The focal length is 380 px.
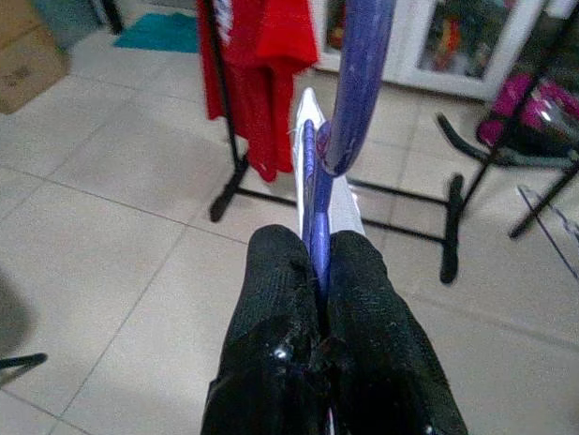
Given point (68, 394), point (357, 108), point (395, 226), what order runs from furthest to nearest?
point (395, 226)
point (68, 394)
point (357, 108)

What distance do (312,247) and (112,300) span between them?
3.255 ft

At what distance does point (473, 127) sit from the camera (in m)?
1.282

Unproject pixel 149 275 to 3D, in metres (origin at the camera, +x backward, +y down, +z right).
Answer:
(-0.983, 0.151, -0.368)

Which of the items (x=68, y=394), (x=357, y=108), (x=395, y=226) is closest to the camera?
(x=357, y=108)

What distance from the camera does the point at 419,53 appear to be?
49.67 inches

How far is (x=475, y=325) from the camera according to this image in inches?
35.17

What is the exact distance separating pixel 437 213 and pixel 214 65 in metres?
0.728

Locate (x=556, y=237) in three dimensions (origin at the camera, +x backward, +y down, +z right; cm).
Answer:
(-102.6, 5.5, 72.4)

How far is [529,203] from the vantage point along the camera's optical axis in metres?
1.099

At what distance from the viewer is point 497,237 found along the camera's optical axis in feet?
3.388

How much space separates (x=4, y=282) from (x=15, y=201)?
28.3cm

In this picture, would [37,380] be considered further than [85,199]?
No

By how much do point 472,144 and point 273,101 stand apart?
0.770 meters

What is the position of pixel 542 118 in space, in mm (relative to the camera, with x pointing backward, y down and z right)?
(-1097, -287, 736)

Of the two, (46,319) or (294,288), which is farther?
(46,319)

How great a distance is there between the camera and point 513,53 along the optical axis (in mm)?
1170

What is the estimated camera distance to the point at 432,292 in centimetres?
94.4

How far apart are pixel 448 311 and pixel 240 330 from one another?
3.149 feet

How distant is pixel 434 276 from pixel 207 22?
2.667 ft

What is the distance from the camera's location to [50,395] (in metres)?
0.830

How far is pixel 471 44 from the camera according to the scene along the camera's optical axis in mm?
1228

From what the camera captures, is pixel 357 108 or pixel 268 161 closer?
pixel 357 108
